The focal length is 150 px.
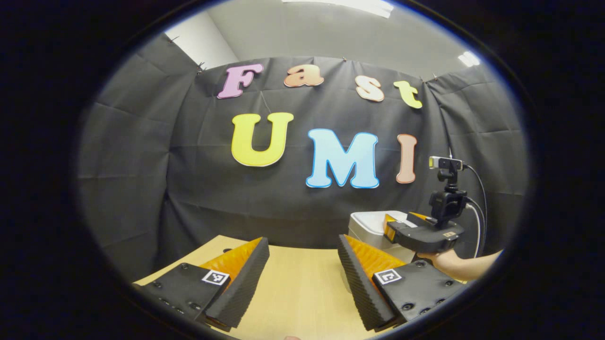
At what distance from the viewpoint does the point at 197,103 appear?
72.8cm

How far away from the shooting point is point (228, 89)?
2.456ft

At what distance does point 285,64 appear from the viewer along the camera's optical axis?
74.2 cm

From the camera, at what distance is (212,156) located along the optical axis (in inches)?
28.62

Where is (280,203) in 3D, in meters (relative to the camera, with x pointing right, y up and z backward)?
(-0.105, -0.162, -0.730)

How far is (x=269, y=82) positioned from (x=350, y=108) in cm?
51.7

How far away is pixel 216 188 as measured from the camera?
2.380ft

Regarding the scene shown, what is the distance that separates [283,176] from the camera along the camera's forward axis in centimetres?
73.1

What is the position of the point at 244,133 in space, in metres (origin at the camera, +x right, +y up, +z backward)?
(-0.297, 0.243, -0.720)

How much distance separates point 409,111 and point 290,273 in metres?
1.215

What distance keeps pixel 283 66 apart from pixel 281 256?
1.252 m

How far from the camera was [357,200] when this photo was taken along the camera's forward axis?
0.692 metres

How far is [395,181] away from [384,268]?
2.555ft

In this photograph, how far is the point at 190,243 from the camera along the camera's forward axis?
726mm

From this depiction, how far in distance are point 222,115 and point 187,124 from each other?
284 millimetres

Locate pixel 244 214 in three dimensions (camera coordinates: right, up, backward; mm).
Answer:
(-301, -238, -732)

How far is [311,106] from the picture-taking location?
29.22 inches

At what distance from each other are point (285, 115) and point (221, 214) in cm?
70.0
